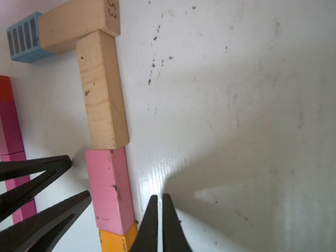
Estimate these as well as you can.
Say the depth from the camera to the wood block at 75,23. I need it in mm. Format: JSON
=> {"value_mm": 102}
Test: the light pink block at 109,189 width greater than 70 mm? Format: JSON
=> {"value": false}
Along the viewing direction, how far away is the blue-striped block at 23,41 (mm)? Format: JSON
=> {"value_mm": 132}
